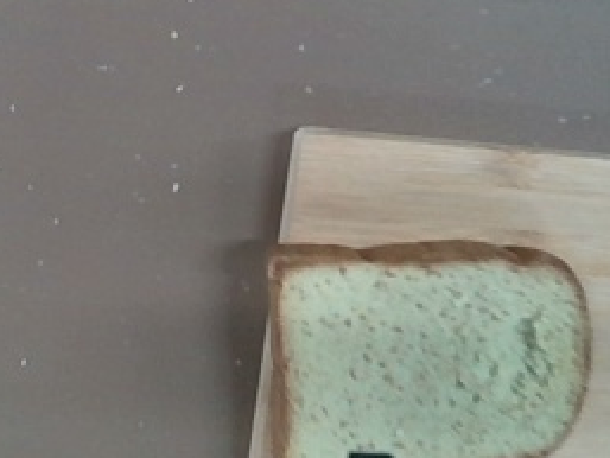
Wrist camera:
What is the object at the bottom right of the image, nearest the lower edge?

A slice of bread.

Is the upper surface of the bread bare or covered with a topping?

Bare.

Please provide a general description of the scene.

A speckled slice of bread with a brown crust lies on a light wooden board, slightly overhanging its left edge. The board rests on a plain greyish-brown surface scattered with small pale crumbs. A small dark object is partly visible at the bottom edge of the image.

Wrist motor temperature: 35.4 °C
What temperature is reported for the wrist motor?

35.4 °C.

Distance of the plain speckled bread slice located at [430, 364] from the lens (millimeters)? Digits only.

425

